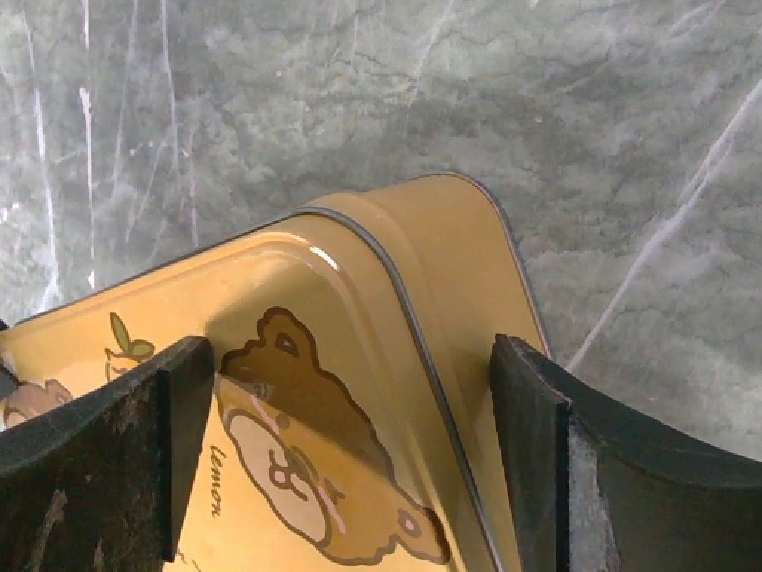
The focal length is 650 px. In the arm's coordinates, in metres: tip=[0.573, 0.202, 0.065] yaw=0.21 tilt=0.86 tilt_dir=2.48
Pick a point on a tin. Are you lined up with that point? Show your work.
Tin: at (349, 303)
Where the gripper would land if lowered straight down: (352, 348)
Gap right in the image ≈ 0.014 m
Gap up in the image ≈ 0.018 m
Image right, in the arm's axes = (cos(yaw), sin(yaw)) = (cos(0.21), sin(0.21)) = (0.978, 0.208)
Image up, in the arm's axes = (-sin(yaw), cos(yaw)) = (-0.208, 0.978)
Move = gap right * image right + gap up * image up = 0.014 * (0.978, 0.208) + 0.018 * (-0.208, 0.978) = (0.010, 0.021) m
New position = tip + move = (0.573, 0.202) + (0.010, 0.021) = (0.583, 0.223) m
Distance to move = sqrt(0.010^2 + 0.021^2) = 0.023 m
Lined up (within 0.02 m)? 0.023 >= 0.02, so no
